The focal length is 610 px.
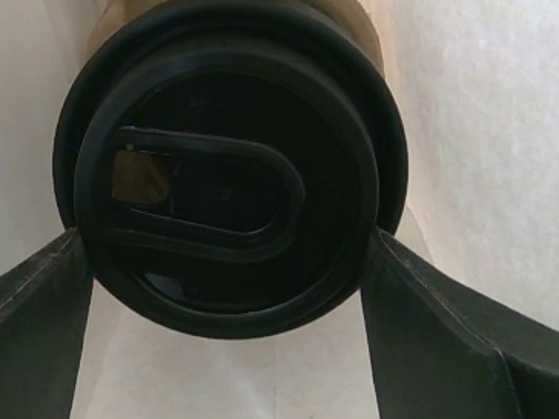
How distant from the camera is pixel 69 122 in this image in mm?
138

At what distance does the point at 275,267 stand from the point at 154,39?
6.0 centimetres

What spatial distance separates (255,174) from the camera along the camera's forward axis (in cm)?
13.6

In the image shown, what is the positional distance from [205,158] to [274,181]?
16mm

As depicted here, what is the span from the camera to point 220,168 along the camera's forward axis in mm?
136

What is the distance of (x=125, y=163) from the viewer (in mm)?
136

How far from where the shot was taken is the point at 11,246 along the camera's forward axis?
23.7cm

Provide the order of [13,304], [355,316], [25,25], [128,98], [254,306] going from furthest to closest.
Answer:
[355,316], [25,25], [254,306], [128,98], [13,304]

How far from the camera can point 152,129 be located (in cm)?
13.1

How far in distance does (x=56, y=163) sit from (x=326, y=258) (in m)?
0.068

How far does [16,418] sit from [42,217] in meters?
0.162

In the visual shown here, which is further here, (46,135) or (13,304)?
(46,135)

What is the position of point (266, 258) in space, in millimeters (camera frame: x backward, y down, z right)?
(-140, 11, -3)

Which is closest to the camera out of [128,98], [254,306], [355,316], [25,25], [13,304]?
[13,304]

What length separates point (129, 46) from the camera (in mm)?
131

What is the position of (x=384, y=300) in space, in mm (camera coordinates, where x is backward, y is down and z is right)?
(-126, 18, 21)

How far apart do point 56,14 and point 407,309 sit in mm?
182

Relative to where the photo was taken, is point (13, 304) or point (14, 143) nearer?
point (13, 304)

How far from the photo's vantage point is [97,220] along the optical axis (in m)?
0.136

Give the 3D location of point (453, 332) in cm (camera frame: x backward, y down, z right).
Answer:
(-8.8, 1.7, 2.4)

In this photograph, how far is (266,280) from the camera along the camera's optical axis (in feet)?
0.476

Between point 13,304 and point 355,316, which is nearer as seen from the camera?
point 13,304

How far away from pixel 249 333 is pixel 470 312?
0.214 ft
